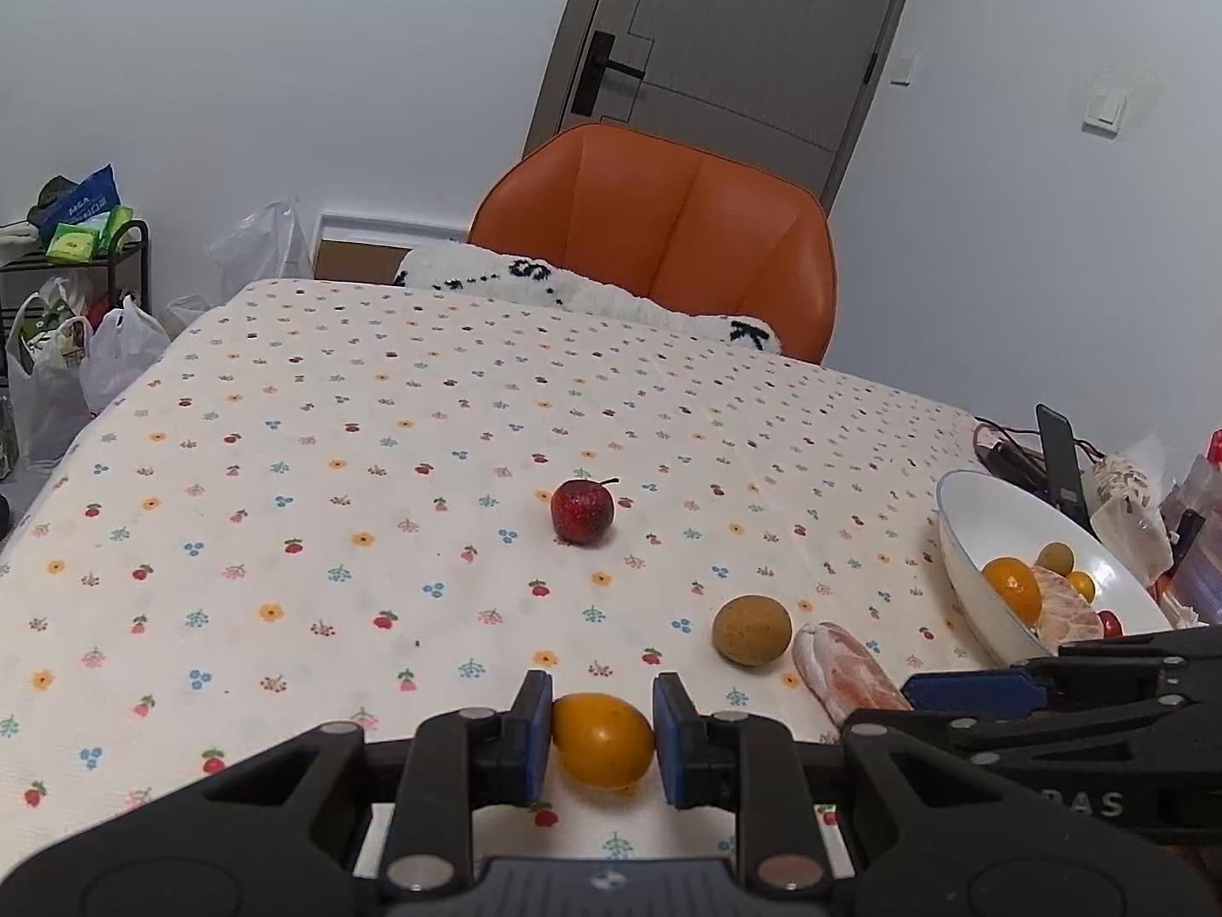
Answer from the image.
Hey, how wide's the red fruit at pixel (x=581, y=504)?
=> Somewhere near 25 millimetres.
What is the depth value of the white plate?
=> It's about 339 millimetres away.
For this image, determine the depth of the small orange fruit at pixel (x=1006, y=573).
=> About 256 millimetres.
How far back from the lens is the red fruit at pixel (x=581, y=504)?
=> The red fruit at pixel (x=581, y=504) sits about 242 millimetres away.
